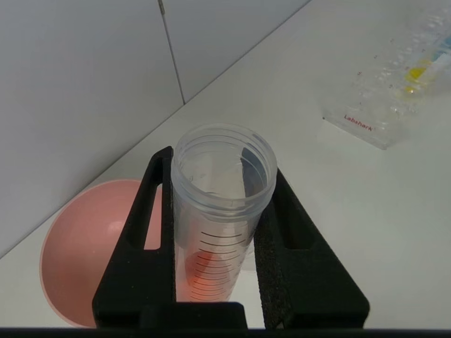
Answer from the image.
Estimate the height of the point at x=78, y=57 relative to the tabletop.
About 16.9 centimeters
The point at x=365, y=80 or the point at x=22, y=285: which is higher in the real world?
The point at x=365, y=80
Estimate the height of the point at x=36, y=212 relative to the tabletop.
About 2.7 centimeters
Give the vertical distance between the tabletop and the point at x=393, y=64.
About 6.2 centimeters
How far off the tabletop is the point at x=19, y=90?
About 17.6 centimeters
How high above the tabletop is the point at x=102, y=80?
About 12.8 centimeters
